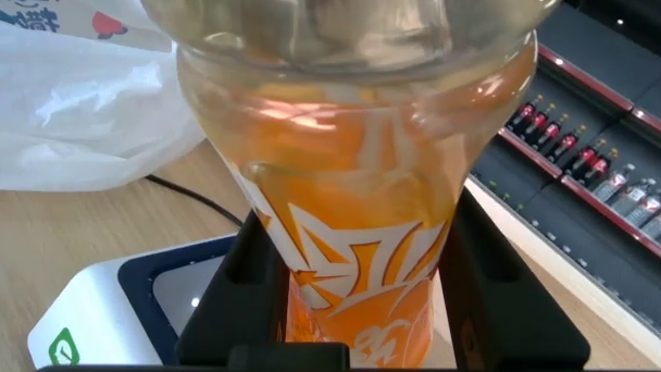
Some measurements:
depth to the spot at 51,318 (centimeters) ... 16.1
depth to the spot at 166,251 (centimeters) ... 19.3
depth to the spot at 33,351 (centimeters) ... 16.8
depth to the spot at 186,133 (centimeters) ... 28.8
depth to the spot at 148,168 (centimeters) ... 27.0
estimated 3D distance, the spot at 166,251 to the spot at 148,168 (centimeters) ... 10.3
